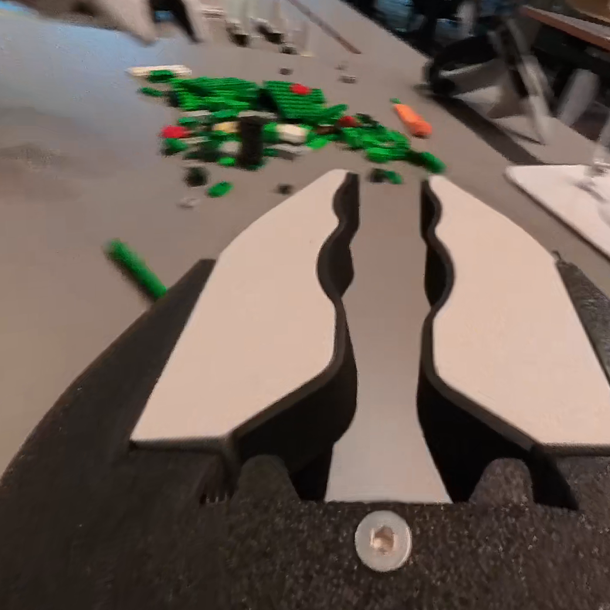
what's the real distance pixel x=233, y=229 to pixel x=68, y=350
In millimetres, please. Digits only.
103
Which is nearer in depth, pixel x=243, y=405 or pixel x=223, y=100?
pixel x=243, y=405
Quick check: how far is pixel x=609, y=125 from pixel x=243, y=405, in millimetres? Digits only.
423
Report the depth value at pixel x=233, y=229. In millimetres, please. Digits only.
275
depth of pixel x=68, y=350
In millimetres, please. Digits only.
206
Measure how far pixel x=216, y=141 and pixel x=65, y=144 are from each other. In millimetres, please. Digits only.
91
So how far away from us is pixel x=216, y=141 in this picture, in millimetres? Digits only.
343
